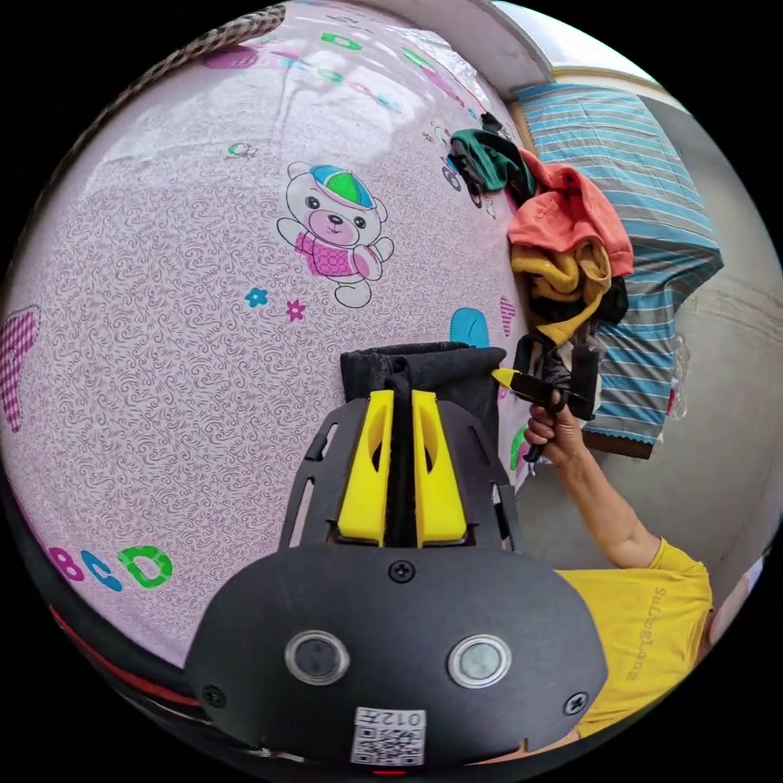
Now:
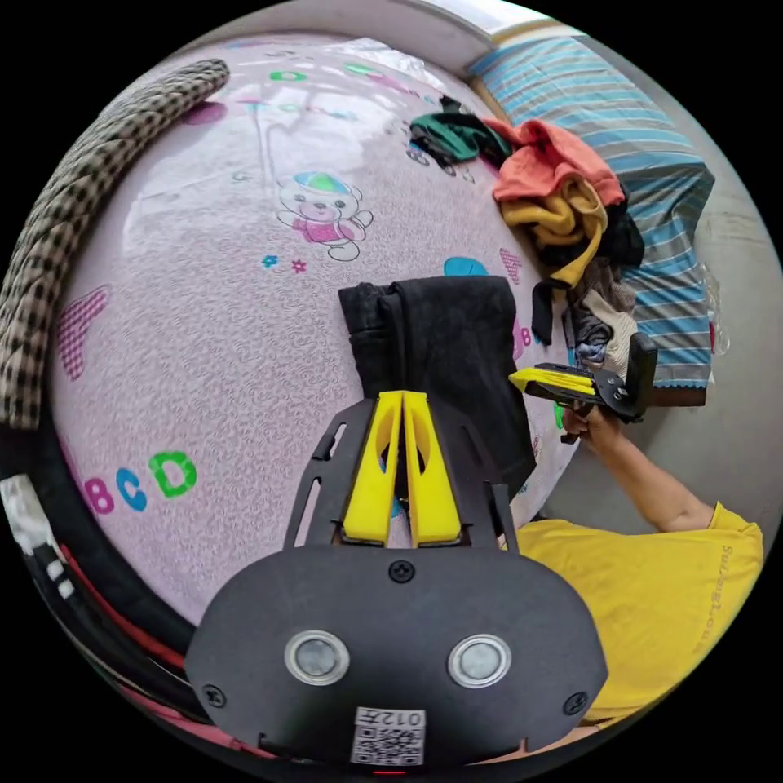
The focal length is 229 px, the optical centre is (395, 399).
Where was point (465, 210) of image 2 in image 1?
[481, 252]
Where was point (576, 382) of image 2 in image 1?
moved
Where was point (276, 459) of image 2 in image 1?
[256, 542]
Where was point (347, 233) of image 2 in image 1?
[361, 267]
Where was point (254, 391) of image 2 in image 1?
[229, 476]
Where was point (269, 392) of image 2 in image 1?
[247, 478]
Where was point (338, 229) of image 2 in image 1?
[352, 260]
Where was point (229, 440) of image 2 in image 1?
[203, 529]
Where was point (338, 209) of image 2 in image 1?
[357, 229]
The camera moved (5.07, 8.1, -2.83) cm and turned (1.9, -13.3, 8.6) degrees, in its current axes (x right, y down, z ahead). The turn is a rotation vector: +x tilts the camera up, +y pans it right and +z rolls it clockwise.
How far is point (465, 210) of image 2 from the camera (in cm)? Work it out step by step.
Match in image 1: (481, 252)
Lens distortion: too large to triangulate
Depth by eye ≈ 31.9 cm
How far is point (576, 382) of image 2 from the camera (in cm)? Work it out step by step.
Match in image 1: it moved, so can't triangulate
Depth by eye ≈ 24.4 cm
